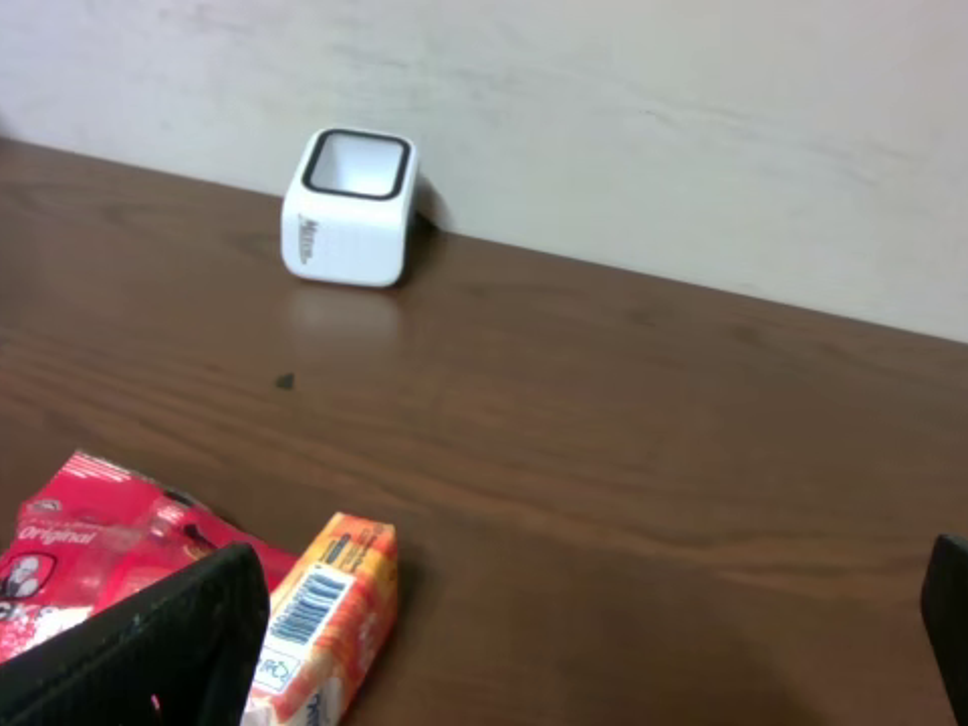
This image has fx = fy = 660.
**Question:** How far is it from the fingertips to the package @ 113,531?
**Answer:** 22.0 cm

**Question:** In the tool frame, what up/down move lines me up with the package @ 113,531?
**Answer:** 8.2 cm down

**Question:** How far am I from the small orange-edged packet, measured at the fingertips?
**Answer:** 15.1 cm

